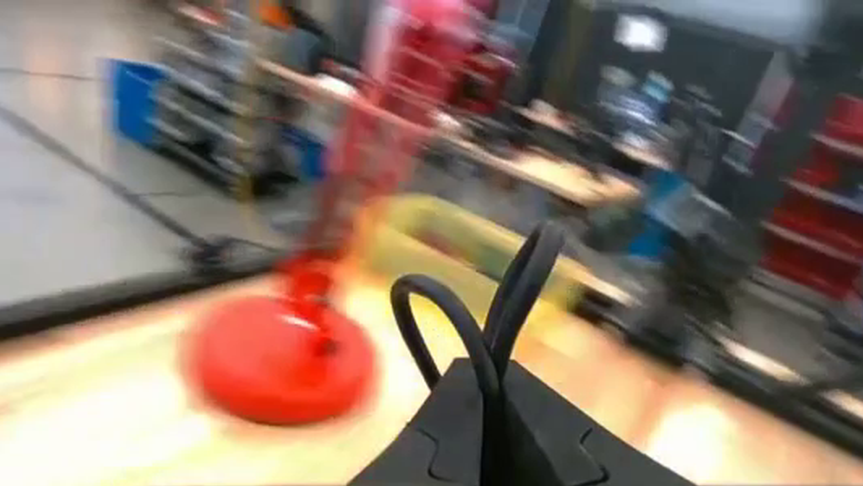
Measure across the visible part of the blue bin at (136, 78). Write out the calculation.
Actual span ≈ 47.1 cm
Opposite edges: (126, 137), (137, 62)
Apparent span = √((137 - 126)² + (137 - 62)²) = 76 px
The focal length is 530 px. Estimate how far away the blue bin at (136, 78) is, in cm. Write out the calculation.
Depth = focal length · actual span / apparent span = 530 · 47.1 / 76 = 328.5 cm
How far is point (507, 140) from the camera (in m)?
2.258
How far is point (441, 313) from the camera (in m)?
0.591
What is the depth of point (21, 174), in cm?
253.5
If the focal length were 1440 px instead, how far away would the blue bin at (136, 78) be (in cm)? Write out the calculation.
Depth = focal length · actual span / apparent span = 1440 · 47.1 / 76 = 892.4 cm
